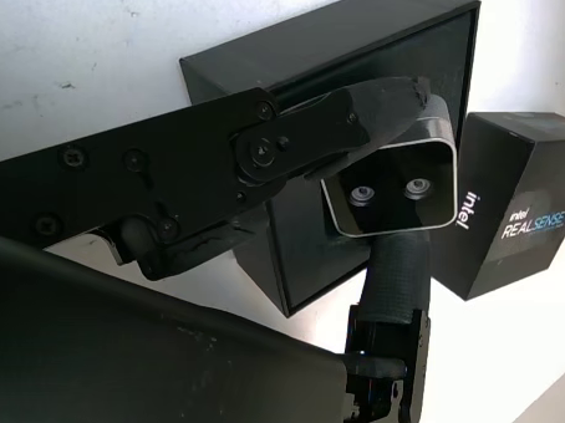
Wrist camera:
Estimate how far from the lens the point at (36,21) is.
Roughly 0.124 m from the viewpoint.
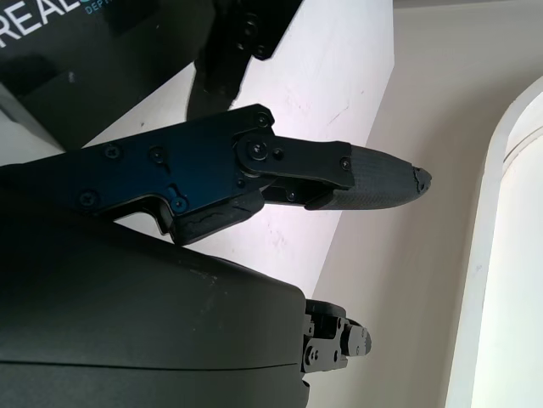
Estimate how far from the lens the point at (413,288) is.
Roughly 0.754 m from the viewpoint.
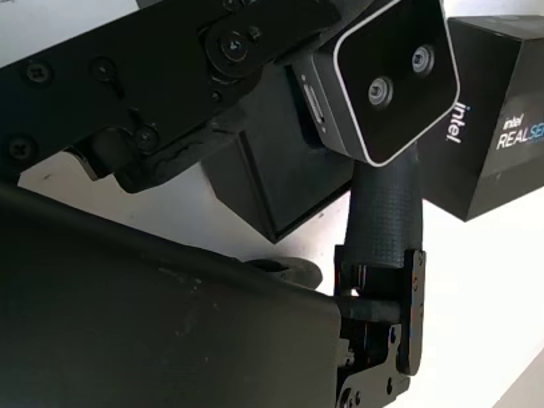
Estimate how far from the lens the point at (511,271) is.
Roughly 0.451 m from the viewpoint.
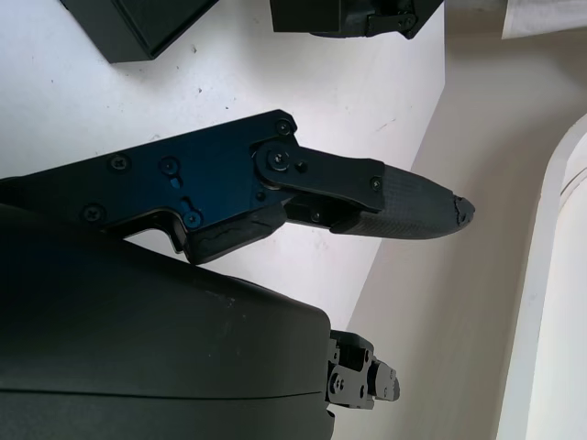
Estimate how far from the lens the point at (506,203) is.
Roughly 0.898 m from the viewpoint.
